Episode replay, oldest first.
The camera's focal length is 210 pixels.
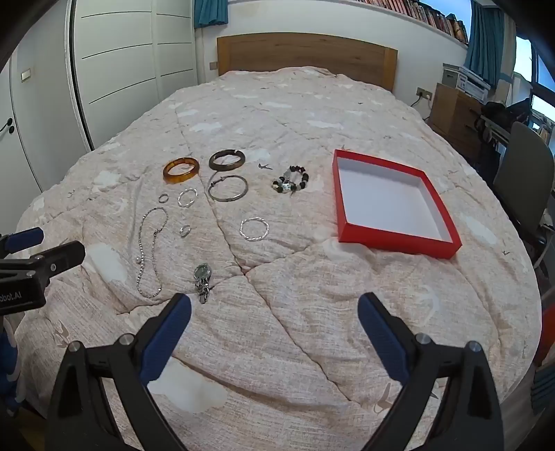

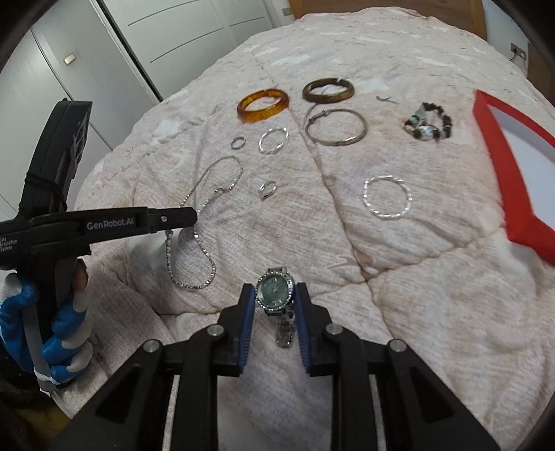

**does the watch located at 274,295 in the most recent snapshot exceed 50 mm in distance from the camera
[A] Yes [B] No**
A

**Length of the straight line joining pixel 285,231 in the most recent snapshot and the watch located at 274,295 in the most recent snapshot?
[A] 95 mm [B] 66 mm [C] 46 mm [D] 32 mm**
B

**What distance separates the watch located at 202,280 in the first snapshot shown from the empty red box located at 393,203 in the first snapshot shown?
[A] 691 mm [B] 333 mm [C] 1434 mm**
B

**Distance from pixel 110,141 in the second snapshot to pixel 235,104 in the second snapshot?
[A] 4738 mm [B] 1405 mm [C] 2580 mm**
B

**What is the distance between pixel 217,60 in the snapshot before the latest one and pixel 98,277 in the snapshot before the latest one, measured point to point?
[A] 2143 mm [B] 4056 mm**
A

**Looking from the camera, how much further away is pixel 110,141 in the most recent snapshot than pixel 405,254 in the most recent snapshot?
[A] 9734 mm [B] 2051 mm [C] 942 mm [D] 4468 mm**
C

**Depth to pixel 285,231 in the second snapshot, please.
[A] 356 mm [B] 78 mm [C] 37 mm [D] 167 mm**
D

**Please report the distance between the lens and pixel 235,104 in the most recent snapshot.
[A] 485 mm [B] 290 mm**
B

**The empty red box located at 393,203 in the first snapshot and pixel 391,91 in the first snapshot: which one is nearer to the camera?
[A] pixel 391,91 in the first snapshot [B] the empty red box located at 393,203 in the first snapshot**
B

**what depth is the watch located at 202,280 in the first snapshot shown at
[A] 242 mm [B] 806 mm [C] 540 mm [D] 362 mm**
A

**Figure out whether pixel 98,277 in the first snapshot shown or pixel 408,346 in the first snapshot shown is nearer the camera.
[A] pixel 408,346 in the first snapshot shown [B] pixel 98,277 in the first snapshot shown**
A

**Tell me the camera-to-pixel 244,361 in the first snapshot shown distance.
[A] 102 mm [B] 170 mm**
B

